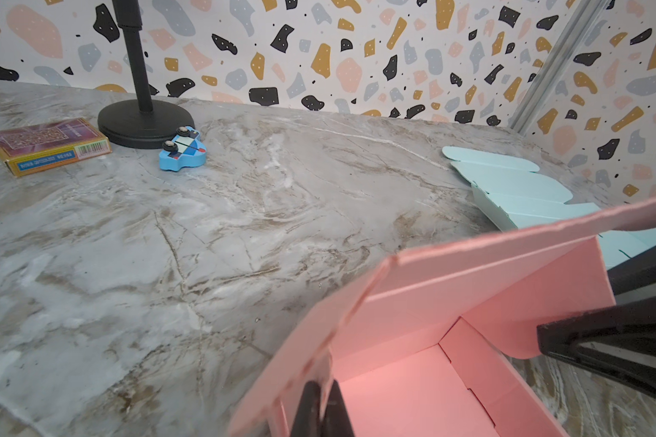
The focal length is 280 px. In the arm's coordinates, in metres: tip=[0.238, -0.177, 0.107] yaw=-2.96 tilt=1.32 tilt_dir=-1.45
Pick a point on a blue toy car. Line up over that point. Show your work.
Blue toy car: at (183, 153)
Spot straight below the gripper: below the picture
Error right in the picture ≈ -0.142 m
Error up in the picture ≈ 0.275 m
Picture right, in the arm's axes = (cos(yaw), sin(yaw)) = (cos(-2.96), sin(-2.96)) = (-0.984, -0.181)
Picture up, in the arm's axes = (-sin(yaw), cos(yaw)) = (0.181, -0.984)
Move = error right * picture right + error up * picture up = -0.142 * (-0.984, -0.181) + 0.275 * (0.181, -0.984) = (0.190, -0.245) m
Goal = tip + move = (0.238, -0.177) + (0.190, -0.245) = (0.428, -0.422) m
Distance to move = sqrt(0.190^2 + (-0.245)^2) = 0.310 m
Lined up already (within 0.02 m)? 0.310 >= 0.02, so no
